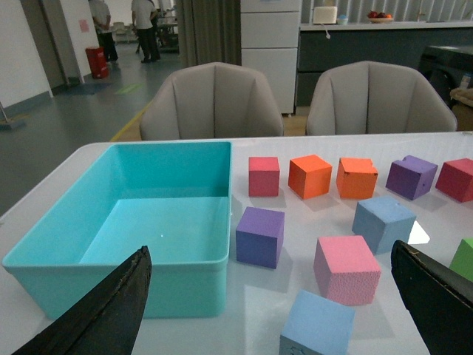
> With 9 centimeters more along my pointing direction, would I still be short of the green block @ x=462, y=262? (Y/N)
Y
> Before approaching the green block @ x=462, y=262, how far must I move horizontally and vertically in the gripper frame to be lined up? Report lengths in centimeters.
right by 28.9 centimeters / down by 21.4 centimeters
